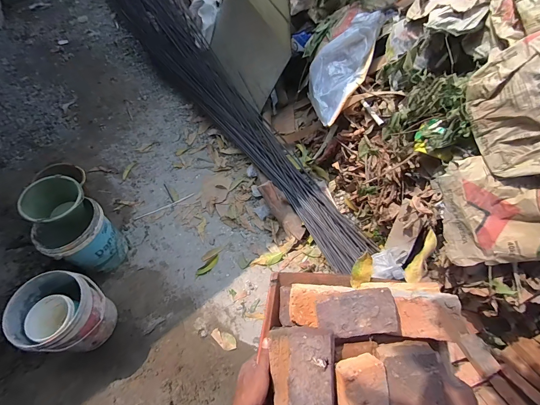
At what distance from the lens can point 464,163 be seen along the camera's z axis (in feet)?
3.32

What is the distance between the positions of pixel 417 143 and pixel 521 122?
37.5 centimetres

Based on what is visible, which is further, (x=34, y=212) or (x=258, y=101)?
(x=258, y=101)

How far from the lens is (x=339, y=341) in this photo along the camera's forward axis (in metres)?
0.56

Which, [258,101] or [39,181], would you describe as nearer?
[39,181]

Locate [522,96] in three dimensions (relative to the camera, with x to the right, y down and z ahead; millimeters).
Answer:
(765, -320, 880)

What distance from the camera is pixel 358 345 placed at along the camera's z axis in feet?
1.84

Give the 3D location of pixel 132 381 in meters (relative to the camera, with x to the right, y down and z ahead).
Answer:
(-0.689, 0.897, 1.458)

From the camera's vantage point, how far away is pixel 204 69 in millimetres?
2341

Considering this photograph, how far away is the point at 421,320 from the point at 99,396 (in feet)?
5.28

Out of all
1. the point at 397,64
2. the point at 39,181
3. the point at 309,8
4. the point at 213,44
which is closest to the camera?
the point at 397,64

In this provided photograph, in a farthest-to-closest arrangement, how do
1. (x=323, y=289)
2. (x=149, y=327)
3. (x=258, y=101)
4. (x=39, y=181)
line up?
(x=258, y=101)
(x=149, y=327)
(x=39, y=181)
(x=323, y=289)

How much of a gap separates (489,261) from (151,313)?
5.086 feet

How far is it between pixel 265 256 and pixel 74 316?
0.93 metres

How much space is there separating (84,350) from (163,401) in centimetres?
47.1

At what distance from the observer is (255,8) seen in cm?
210.1

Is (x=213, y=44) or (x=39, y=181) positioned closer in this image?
(x=39, y=181)

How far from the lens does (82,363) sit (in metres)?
1.48

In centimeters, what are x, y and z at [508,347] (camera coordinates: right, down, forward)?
(103.5, 63.1, 126.6)

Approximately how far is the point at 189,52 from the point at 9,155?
1607 mm

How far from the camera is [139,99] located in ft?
8.47

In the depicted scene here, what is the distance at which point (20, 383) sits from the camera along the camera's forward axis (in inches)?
56.93

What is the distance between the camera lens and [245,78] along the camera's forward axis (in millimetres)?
2233
